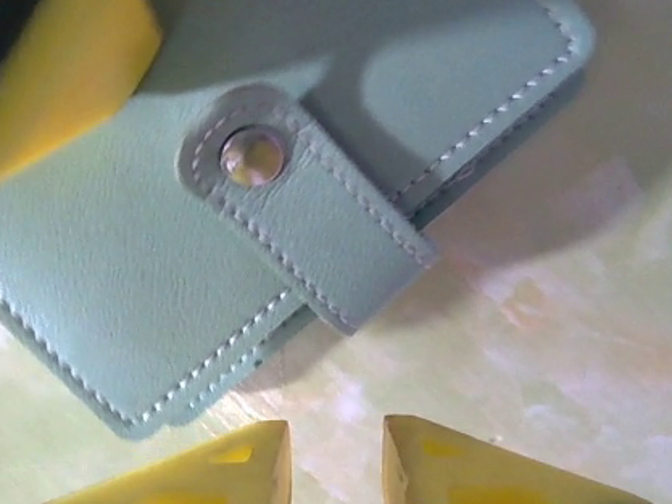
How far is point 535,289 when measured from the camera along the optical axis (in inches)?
5.07

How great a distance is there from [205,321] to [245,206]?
0.023 m

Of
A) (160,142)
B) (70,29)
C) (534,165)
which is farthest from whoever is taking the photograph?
(534,165)

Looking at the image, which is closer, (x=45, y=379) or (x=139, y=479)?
(x=139, y=479)

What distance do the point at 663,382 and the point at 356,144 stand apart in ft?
0.285

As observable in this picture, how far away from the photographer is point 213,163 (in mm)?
97

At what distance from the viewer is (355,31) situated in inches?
3.79

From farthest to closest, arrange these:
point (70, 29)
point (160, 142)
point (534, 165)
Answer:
point (534, 165)
point (160, 142)
point (70, 29)

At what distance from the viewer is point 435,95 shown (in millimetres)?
100

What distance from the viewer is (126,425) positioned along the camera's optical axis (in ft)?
0.376

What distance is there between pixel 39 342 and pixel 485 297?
85 mm

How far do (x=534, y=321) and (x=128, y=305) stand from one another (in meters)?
0.080

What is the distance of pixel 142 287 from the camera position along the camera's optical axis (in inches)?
4.21

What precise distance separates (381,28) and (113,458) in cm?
10.6

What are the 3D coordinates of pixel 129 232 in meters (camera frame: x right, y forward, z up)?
(-0.034, 0.104, 0.003)

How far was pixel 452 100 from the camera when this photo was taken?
0.331 ft

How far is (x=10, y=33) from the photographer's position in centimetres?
6.1

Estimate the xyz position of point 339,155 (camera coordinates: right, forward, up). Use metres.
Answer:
(0.000, 0.098, 0.015)

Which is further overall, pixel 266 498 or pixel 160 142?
pixel 160 142

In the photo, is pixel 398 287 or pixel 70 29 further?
pixel 398 287

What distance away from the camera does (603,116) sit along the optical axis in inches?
4.67

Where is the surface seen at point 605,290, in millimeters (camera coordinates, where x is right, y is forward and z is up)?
(55, 129, -8)

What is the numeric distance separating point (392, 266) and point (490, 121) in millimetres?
29
